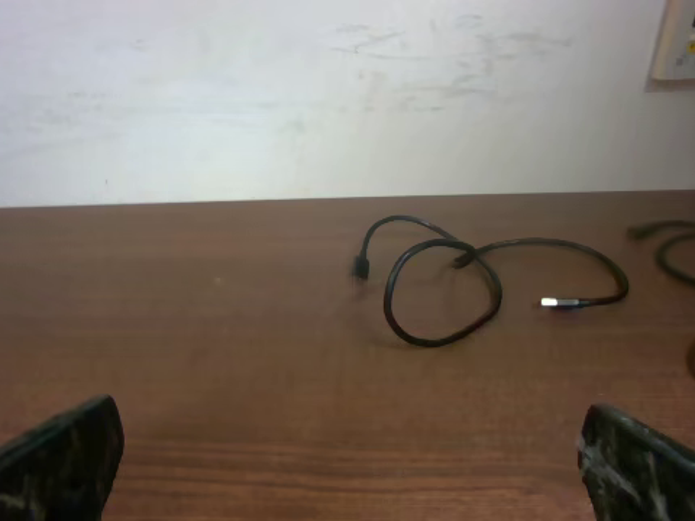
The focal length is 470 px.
The distance from the camera to the point at <120, 135> is 60 cm.
Looking at the point at <422, 193> and the point at <552, 332>, the one further back is the point at <422, 193>.
From the viewpoint of this photo, the point at <339, 86> is 56 cm away.
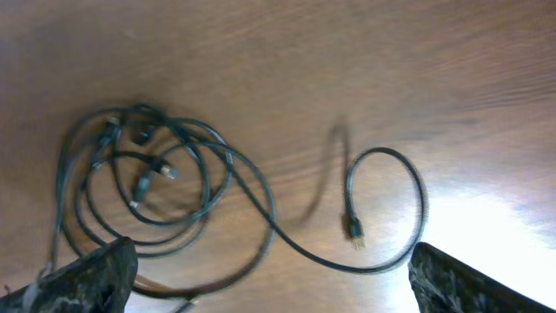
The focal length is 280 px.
The distance from the camera to the point at <443, 38> is 31 cm.
From the viewpoint of this photo, the point at <109, 140> is 33 cm away.
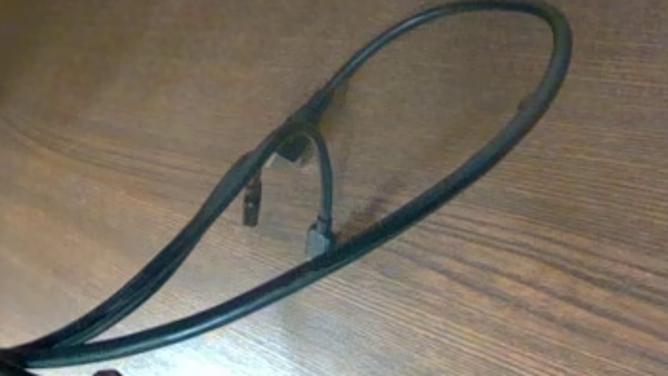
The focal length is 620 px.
The distance from the camera to the point at <581, 268> is 27 cm.
From the viewpoint of this photo, the point at <667, 117> is 26 cm away.
